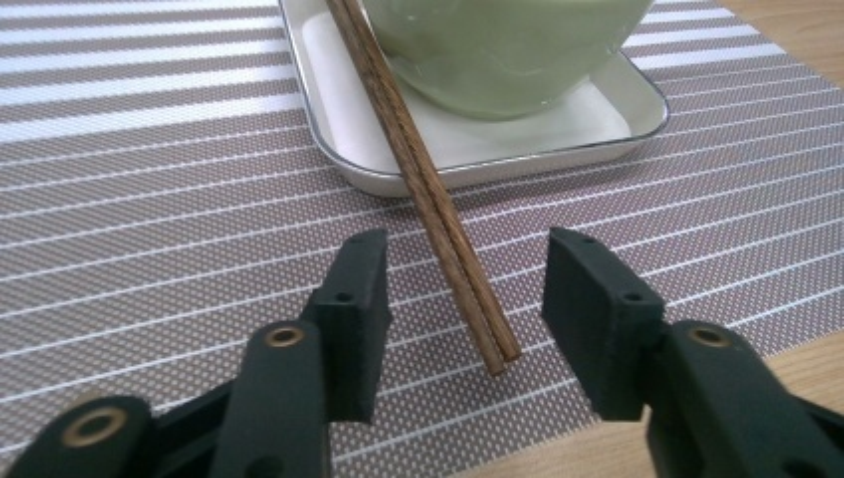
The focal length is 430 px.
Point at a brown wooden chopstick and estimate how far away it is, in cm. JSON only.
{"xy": [478, 305], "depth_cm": 11.5}
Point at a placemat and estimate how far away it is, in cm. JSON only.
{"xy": [184, 212], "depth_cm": 14.9}
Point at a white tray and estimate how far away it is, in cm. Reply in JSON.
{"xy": [610, 114], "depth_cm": 20.2}
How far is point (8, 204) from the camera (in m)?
0.144
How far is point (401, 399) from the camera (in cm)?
12.0
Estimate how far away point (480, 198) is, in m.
0.167
